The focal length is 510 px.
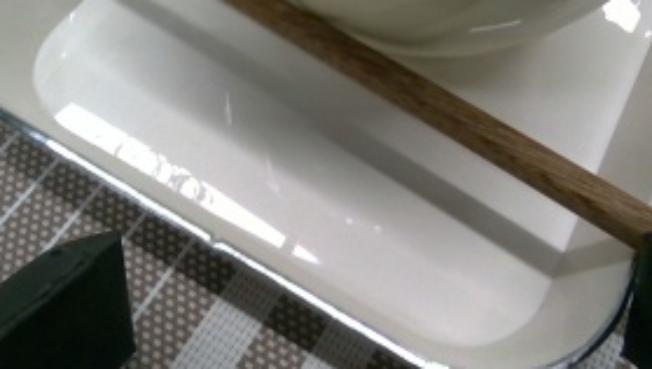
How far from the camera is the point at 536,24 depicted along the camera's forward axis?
0.10m

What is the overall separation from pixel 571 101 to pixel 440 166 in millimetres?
40

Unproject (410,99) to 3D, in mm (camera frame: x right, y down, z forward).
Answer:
(16, -16, 100)

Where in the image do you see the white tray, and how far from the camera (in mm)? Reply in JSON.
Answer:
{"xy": [223, 162], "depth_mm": 119}

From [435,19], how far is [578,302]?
0.06 m

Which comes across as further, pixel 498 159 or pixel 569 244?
pixel 569 244

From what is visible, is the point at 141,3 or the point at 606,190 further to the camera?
the point at 141,3

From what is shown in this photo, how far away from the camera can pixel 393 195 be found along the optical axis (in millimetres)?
117

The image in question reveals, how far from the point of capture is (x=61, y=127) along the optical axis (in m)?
0.12

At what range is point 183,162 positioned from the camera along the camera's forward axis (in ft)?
0.39

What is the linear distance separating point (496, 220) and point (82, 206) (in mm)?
94

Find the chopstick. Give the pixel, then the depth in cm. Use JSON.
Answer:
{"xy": [421, 96], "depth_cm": 9.9}

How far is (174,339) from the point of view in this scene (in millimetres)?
103

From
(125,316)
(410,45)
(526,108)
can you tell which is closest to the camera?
(125,316)

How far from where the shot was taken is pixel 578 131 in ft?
0.41

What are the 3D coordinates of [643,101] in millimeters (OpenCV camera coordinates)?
(78, -20, 125)

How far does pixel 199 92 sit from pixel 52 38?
0.133ft

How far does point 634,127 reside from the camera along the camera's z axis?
122 mm

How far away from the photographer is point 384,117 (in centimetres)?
12.6
